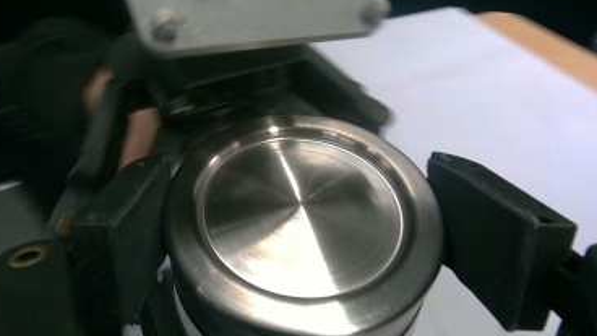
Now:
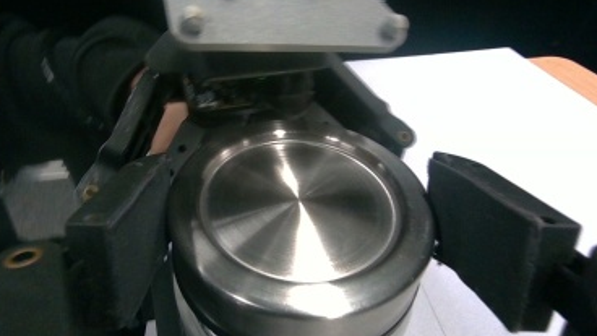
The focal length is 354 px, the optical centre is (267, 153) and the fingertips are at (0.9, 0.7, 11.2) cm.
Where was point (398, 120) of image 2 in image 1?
[372, 100]
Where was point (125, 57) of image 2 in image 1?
[71, 63]
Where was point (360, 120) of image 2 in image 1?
[339, 106]
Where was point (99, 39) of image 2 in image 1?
[39, 46]
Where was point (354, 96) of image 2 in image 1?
[331, 83]
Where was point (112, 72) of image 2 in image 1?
[60, 80]
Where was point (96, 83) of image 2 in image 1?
[44, 94]
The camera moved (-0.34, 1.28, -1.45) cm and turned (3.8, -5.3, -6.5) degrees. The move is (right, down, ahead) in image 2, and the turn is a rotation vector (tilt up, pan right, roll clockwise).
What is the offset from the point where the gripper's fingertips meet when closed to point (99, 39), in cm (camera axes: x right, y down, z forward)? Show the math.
Match in image 1: (39, 46)
Lens distortion: too large to triangulate
Depth by eye ~ 24.8 cm
Right of the camera = (x - centre x) * depth / focal length = (99 - 267) * 24.8 / 354 = -11.8 cm
Down from the camera = (y - centre y) * depth / focal length = (39 - 153) * 24.8 / 354 = -8.0 cm
Offset = (right, down, depth) - fingertips = (-11.8, -8.0, 24.8) - (0.9, 0.7, 11.2) = (-12.7, -8.7, 13.6) cm
Between the fingers? no
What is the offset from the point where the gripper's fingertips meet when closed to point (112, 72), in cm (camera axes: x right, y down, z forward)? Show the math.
Match in image 1: (60, 80)
Lens distortion: small
With the camera's turn undone = (60, 80) rotated by (-3.8, 5.3, 6.5) degrees = (112, 87)
Parallax in y = 87 - 72 = 15 px
Pixels from centre = 87 - 153 = -66 px
Depth = (focal length * move down - pixels from centre * move ahead) / parallax = (354 * 1.28 - (-66) * (-1.45)) / 15 = (453.12 - 95.7) / 15 = 357.42 / 15 = 23.8 cm
Right of the camera = (x - centre x) * depth / focal length = (112 - 267) * 23.8 / 354 = -10.4 cm
Down from the camera = (y - centre y) * depth / focal length = (72 - 153) * 23.8 / 354 = -5.4 cm
Offset = (right, down, depth) - fingertips = (-10.4, -5.4, 23.8) - (0.9, 0.7, 11.2) = (-11.3, -6.1, 12.6) cm
Between the fingers? no
